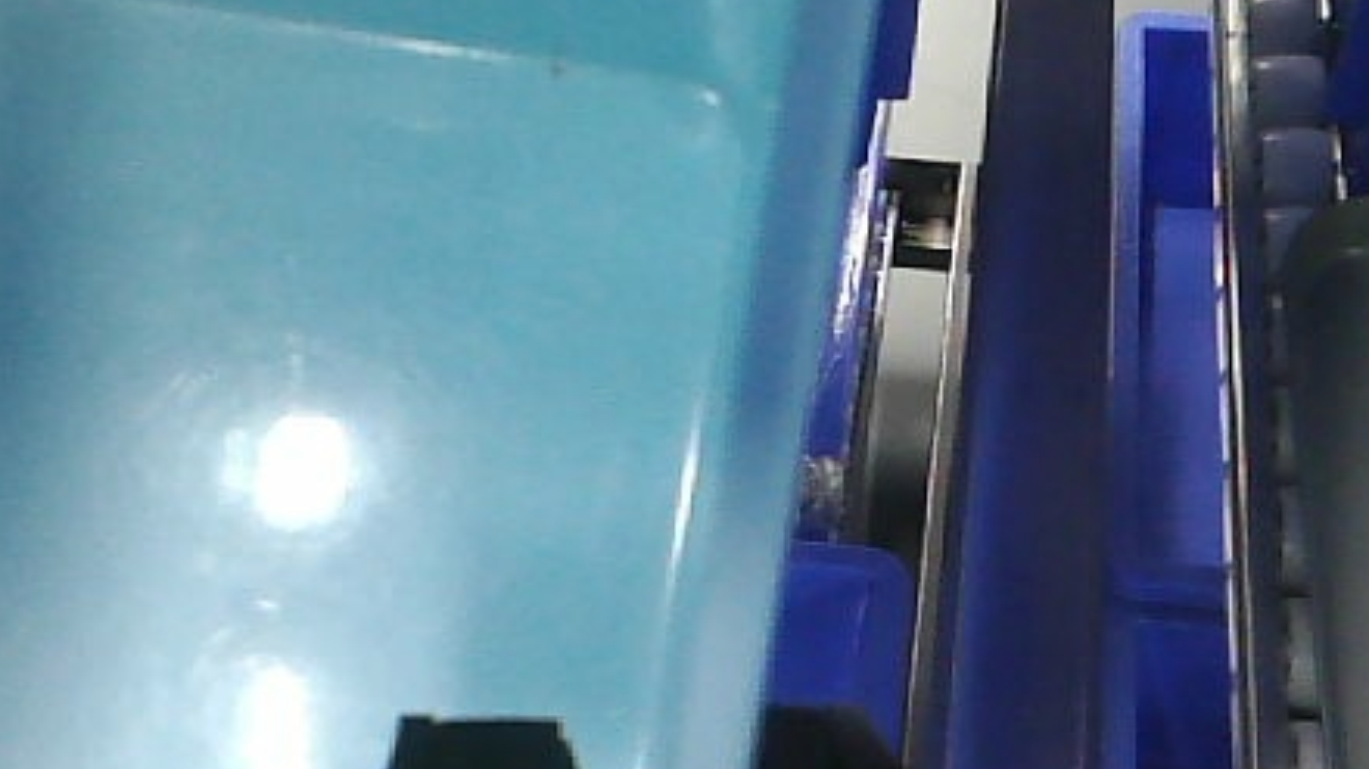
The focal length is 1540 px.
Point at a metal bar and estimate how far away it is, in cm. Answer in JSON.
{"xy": [1022, 621], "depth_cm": 39.6}
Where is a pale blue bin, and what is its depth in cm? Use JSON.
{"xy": [231, 175], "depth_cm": 20.9}
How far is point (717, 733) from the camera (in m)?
0.09
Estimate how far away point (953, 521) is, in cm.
41.9
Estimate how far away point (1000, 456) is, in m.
0.42
